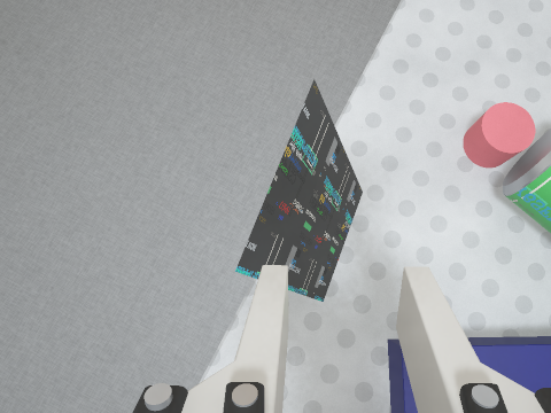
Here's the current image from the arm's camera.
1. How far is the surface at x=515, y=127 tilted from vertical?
approximately 90 degrees
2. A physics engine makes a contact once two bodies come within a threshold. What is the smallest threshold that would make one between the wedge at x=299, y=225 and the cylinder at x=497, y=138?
approximately 7.7 centimeters
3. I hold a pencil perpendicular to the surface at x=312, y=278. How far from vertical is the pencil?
approximately 73 degrees
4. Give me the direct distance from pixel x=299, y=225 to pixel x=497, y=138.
approximately 14.7 centimeters
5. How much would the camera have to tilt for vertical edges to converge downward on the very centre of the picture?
approximately 12 degrees
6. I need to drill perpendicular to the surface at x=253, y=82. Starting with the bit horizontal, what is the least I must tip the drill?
approximately 90 degrees
